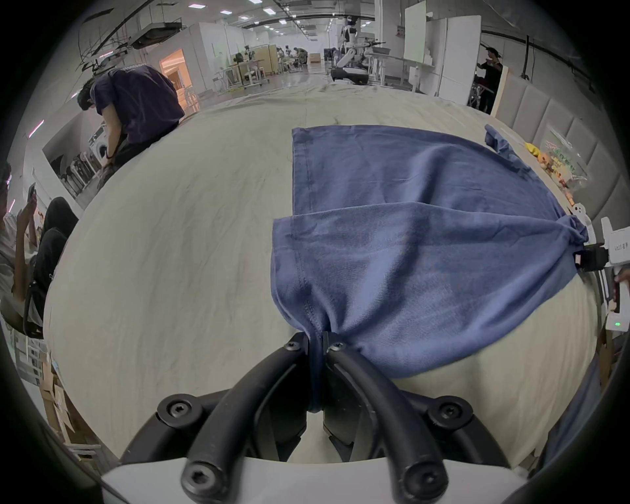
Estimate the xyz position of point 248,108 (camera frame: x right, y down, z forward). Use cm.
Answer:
(-22.8, -49.6, 48.9)

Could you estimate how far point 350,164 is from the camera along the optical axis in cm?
23.4

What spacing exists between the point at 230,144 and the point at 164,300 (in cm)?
33.3

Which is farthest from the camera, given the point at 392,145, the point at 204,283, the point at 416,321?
the point at 392,145

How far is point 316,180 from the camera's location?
22.4 centimetres

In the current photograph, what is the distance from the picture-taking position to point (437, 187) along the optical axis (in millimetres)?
196

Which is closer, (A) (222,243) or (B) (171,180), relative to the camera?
(A) (222,243)

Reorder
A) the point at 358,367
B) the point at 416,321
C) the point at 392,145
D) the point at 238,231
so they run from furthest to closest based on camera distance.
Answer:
1. the point at 392,145
2. the point at 238,231
3. the point at 416,321
4. the point at 358,367

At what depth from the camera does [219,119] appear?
47.2cm

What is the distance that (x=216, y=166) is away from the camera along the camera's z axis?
28.5 cm

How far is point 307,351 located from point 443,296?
121mm

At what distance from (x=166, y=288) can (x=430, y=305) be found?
0.872 feet

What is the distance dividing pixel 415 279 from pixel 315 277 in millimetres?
85

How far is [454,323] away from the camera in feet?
0.39

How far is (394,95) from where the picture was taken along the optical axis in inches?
20.60

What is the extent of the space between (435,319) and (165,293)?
26.9 cm

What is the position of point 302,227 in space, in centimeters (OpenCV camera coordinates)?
(-1.3, -2.4, 17.5)

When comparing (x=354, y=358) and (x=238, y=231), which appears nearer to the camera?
(x=354, y=358)

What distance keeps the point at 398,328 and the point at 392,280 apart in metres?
0.04

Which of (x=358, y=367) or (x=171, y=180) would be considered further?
(x=171, y=180)

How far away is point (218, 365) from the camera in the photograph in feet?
0.42

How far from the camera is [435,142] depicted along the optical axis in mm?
257

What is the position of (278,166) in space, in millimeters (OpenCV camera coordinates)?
(-56, -129, 257)
